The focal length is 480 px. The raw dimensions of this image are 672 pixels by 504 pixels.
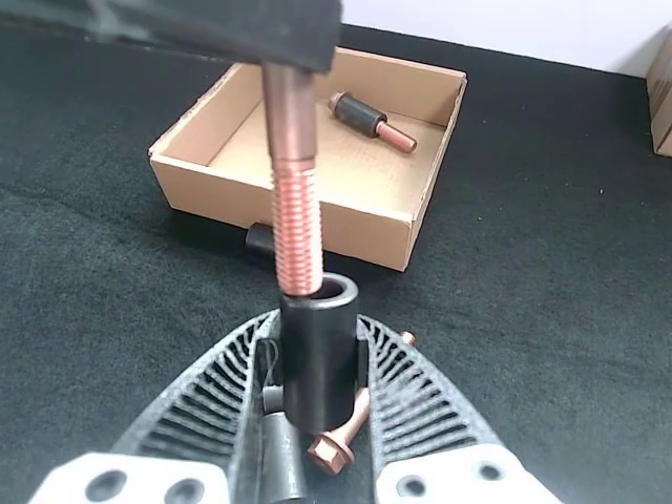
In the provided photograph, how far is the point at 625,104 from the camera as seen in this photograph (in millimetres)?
390

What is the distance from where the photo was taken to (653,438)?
0.704 feet

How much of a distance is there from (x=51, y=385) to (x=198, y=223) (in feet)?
0.41

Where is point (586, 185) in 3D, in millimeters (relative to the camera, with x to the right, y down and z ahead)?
(174, -40, 325)

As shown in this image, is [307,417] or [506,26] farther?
[506,26]

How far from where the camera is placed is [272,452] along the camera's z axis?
8.07 inches

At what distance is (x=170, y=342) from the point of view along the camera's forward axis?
0.25 m

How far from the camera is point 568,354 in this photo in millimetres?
243

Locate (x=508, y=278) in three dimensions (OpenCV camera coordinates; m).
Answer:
(0.102, 0.019, 0.274)

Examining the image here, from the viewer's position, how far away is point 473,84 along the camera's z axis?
1.357 ft

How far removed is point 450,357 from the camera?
0.24m

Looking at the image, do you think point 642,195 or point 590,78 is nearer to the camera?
point 642,195

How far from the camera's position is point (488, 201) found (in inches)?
12.45

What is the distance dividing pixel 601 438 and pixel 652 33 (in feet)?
1.10

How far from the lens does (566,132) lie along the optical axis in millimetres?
365

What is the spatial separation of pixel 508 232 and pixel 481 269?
3.7cm

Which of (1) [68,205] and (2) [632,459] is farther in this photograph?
(1) [68,205]

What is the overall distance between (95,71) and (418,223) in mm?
350

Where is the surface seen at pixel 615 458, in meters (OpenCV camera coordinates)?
(0.125, 0.094, 0.210)

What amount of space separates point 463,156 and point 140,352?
25.0 centimetres

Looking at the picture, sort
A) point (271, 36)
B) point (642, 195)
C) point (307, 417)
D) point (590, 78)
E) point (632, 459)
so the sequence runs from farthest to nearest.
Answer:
point (590, 78) → point (642, 195) → point (632, 459) → point (307, 417) → point (271, 36)

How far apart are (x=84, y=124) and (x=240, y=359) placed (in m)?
0.36

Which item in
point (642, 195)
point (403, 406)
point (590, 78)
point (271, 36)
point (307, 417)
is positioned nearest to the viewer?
point (271, 36)
